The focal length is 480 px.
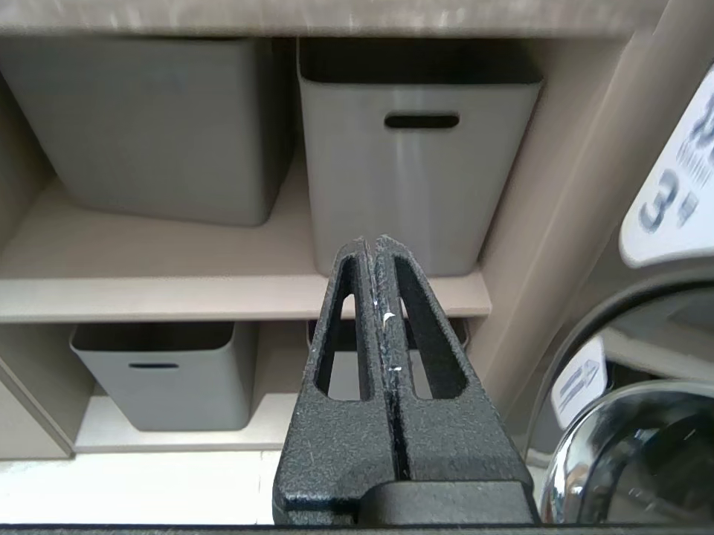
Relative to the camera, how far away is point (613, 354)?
0.410 m

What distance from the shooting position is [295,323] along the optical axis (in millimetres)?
1141

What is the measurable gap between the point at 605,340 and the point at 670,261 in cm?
10.2

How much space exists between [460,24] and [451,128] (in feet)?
0.561

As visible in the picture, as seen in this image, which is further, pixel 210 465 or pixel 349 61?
pixel 210 465

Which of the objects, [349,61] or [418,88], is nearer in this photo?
[418,88]

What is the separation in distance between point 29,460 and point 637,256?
109.2cm

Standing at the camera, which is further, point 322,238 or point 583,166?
point 322,238

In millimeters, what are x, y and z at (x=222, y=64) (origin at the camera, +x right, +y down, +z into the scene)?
(-163, -244, 565)

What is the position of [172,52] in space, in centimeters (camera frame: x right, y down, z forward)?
(-21.9, -25.4, 55.4)

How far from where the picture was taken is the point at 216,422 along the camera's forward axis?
92.5cm

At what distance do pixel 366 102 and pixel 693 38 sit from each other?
0.879 ft

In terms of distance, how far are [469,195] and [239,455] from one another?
71.2 cm

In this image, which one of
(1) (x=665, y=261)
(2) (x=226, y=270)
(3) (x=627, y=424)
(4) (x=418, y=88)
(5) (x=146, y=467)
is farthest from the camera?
(5) (x=146, y=467)

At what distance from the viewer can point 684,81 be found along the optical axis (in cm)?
38.7

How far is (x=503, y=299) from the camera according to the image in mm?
642

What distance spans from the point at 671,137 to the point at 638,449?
10.18 inches

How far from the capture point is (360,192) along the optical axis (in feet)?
1.893

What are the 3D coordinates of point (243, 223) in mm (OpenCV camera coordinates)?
(-185, -71, 763)

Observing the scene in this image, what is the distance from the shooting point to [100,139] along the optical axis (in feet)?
2.154

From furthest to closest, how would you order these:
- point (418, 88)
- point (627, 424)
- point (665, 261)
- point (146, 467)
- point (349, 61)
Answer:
point (146, 467) → point (349, 61) → point (418, 88) → point (627, 424) → point (665, 261)

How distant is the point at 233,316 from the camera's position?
2.143 ft

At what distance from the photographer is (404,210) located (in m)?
0.604
